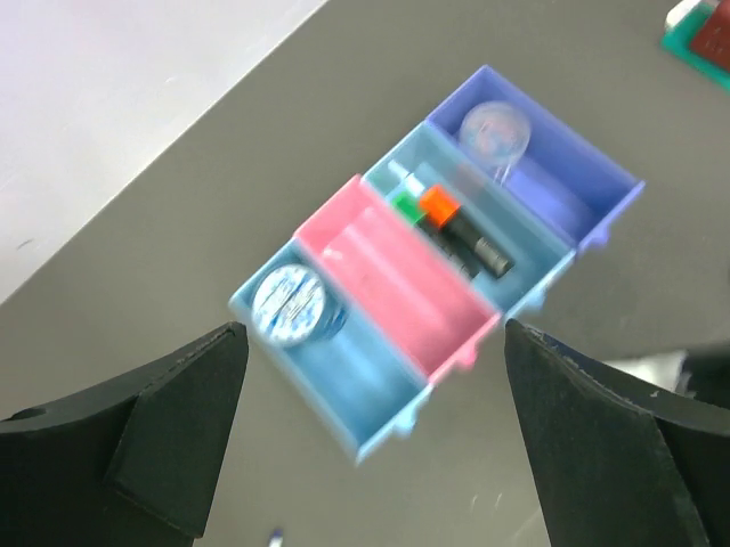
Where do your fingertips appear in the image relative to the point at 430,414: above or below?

above

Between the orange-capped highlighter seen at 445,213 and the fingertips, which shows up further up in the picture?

the orange-capped highlighter seen at 445,213

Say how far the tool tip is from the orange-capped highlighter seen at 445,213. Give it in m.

around 0.285 m

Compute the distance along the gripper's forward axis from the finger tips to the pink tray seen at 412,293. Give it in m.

around 0.176 m

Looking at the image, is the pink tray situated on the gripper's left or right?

right

